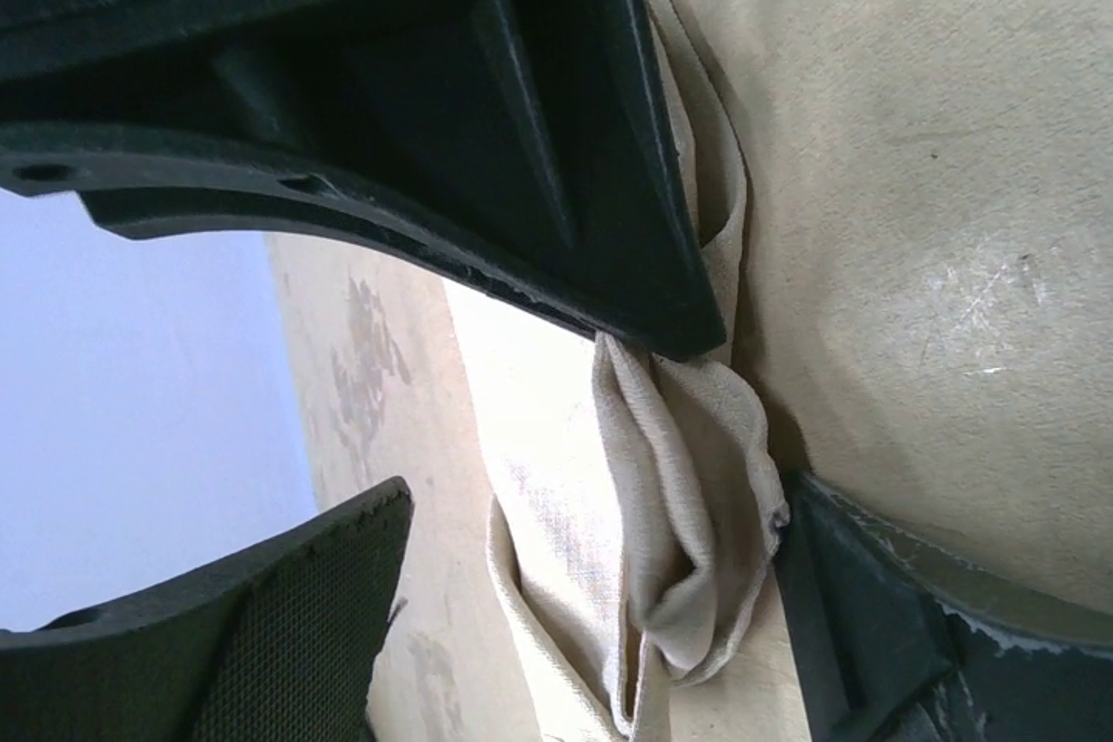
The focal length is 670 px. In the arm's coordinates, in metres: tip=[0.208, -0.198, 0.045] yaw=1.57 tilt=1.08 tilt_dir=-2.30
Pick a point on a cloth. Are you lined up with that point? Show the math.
Cloth: pixel (640, 510)
Going straight down, the gripper lands at: (720, 459)
Error right in the image: about 0.014 m (measured parallel to the ground, though from here the point appears left of the landing spot)
Error up in the image: about 0.000 m
Image right, in the arm's axes = (cos(yaw), sin(yaw)) = (cos(1.57), sin(1.57)) = (0.001, 1.000)
Image up, in the arm's axes = (-sin(yaw), cos(yaw)) = (-1.000, 0.001)
Move = error right * image right + error up * image up = 0.014 * (0.001, 1.000) + 0.000 * (-1.000, 0.001) = (0.000, 0.014) m
Target = tip + move = (0.208, -0.198) + (0.000, 0.014) = (0.208, -0.184) m
Distance to move = sqrt(0.000^2 + 0.014^2) = 0.014 m
Lined up (within 0.02 m)? 0.014 < 0.02, so yes
